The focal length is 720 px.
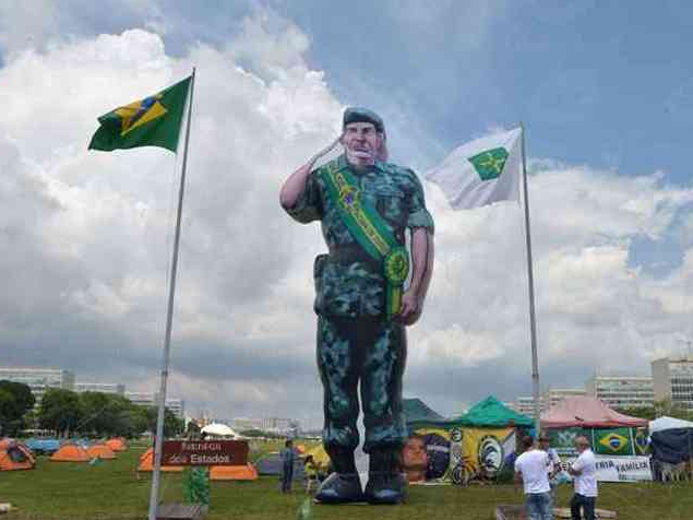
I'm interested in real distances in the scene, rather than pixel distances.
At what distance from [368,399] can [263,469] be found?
44.8 ft

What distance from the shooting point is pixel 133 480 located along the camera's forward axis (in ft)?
81.6

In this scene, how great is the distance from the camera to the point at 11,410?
72.3 meters

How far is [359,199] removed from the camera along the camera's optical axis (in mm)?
15979

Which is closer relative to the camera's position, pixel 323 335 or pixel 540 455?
pixel 540 455

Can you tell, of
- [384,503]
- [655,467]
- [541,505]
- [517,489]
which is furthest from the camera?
[655,467]

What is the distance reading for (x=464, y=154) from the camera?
14.8 metres

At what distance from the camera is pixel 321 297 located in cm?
1579

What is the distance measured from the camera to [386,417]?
1549 cm

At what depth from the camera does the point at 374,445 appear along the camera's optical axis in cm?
1534

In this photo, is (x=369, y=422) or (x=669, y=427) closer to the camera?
(x=369, y=422)

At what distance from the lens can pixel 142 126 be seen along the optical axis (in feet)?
45.4

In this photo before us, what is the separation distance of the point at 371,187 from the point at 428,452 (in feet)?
36.7

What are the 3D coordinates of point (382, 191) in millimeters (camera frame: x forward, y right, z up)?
(16056, 810, 1529)

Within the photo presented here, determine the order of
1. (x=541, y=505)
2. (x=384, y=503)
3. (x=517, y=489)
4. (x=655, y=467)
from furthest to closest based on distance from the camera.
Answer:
(x=655, y=467) → (x=517, y=489) → (x=384, y=503) → (x=541, y=505)

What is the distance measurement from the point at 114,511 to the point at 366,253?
732 centimetres

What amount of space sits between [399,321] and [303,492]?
6.55 m

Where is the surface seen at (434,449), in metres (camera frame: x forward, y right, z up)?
(23.64, 2.92, -6.25)

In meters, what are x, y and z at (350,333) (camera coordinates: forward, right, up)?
(15.49, 0.10, -1.59)

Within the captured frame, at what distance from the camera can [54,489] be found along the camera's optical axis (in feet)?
66.0

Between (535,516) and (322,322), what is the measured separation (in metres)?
7.42

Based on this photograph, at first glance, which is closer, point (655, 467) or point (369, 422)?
point (369, 422)

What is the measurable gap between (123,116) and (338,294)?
562 cm
